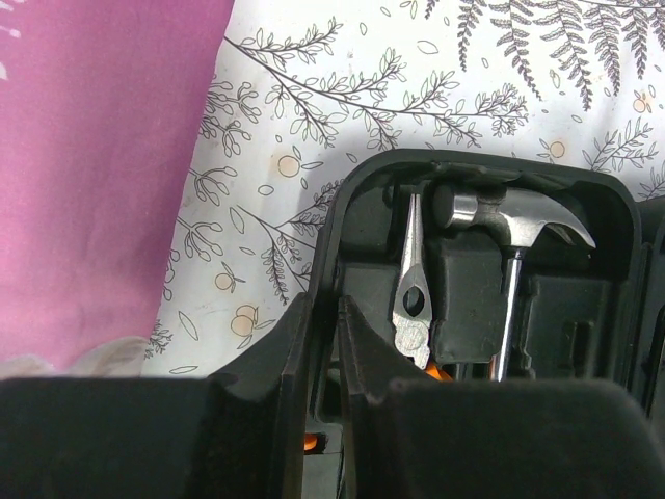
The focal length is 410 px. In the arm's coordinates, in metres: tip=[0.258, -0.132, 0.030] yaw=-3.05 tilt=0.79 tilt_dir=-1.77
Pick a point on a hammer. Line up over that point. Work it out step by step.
Hammer: at (513, 213)
Spot straight below the gripper: (325, 305)
Error right in the image ≈ 0.085 m
Error up in the image ≈ 0.032 m
Image right, in the arm's axes = (cos(yaw), sin(yaw)) = (cos(-3.05), sin(-3.05)) = (-0.996, -0.091)
Image up, in the arm's axes = (-sin(yaw), cos(yaw)) = (0.091, -0.996)
Move = error right × image right + error up × image up = 0.085 × (-0.996, -0.091) + 0.032 × (0.091, -0.996) = (-0.082, -0.040) m
Goal = tip + move = (0.258, -0.132) + (-0.082, -0.040) = (0.176, -0.172) m
Distance to move = √((-0.082)² + (-0.040)²) = 0.091 m
Lined up before moving (within 0.02 m)? 0.091 ≥ 0.02, so no
